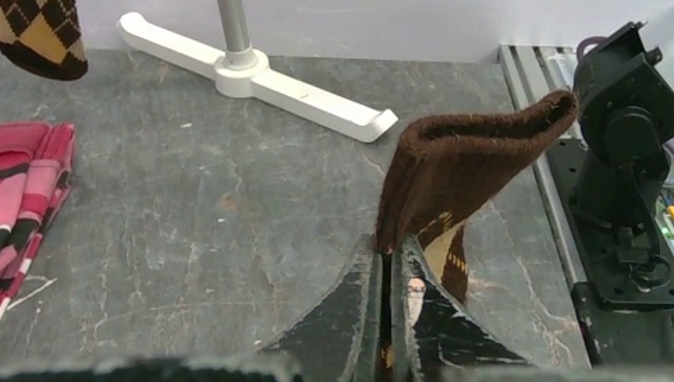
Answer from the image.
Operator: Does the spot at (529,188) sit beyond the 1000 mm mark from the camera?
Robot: No
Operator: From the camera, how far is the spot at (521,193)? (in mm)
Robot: About 513 mm.
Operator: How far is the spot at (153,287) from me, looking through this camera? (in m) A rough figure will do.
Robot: About 0.44 m from the camera.
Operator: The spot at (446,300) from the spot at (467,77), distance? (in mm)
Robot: roughly 603 mm
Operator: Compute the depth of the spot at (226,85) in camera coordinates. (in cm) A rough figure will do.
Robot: 63 cm.
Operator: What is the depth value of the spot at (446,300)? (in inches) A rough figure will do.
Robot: 4 in.
